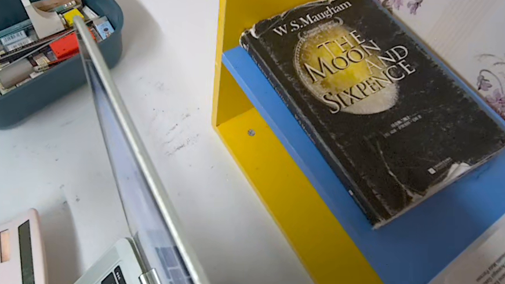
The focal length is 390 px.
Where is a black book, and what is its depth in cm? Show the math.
Location: (396, 123)
Opposite edges: (311, 2), (444, 185)
Span in pixels = √((444 − 311)² + (185 − 2)²) = 226 px
Actual span ≈ 21.8 cm
Depth = focal length × actual span / span in pixels = 390 × 21.8 / 226 = 37.6 cm
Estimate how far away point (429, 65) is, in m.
0.381
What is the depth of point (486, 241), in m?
0.275
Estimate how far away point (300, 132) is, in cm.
36.3
